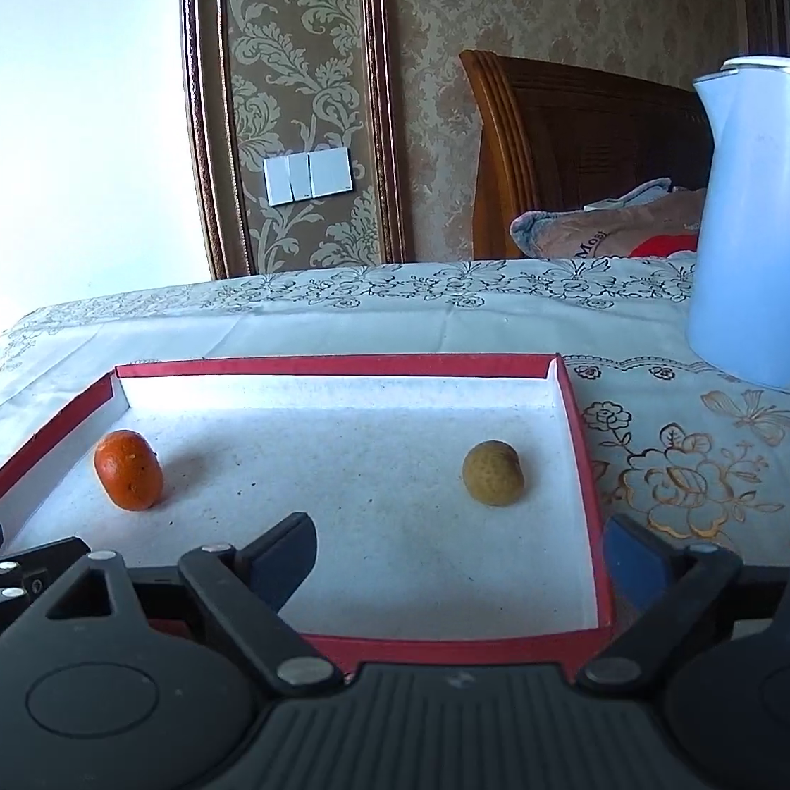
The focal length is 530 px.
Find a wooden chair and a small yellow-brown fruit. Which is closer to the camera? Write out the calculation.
Wooden chair: at (559, 158), depth ≈ 119.4 cm
Small yellow-brown fruit: at (493, 473), depth ≈ 22.9 cm
Comparison: 22.9 < 119.4
Answer: small yellow-brown fruit
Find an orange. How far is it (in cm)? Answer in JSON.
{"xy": [128, 470], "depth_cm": 22.4}
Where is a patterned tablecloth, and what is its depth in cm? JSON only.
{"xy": [755, 454], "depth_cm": 25.7}
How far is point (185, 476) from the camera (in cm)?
26.9
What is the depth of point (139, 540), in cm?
22.4
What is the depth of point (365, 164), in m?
0.970
